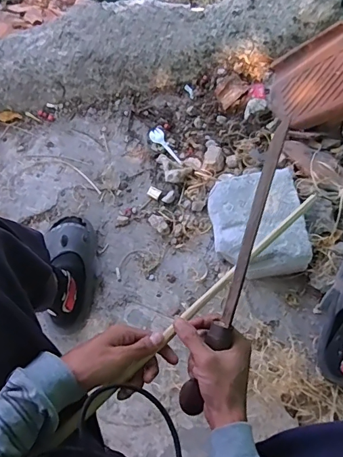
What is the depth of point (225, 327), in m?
0.526
